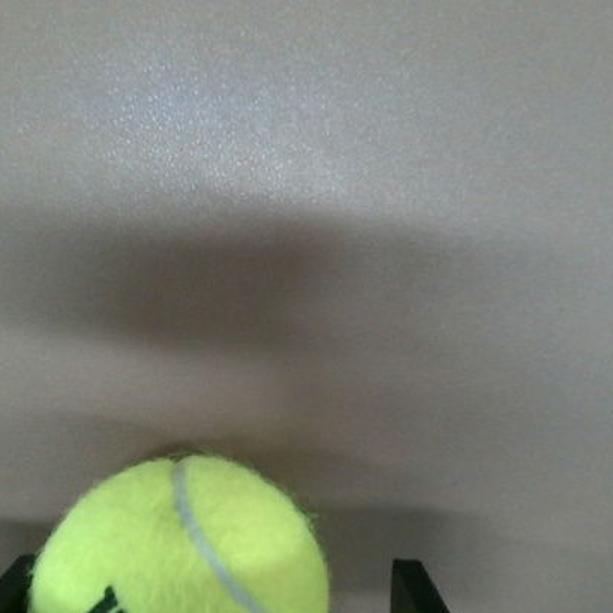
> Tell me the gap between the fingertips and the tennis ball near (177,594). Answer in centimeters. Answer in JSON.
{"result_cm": 5.1}
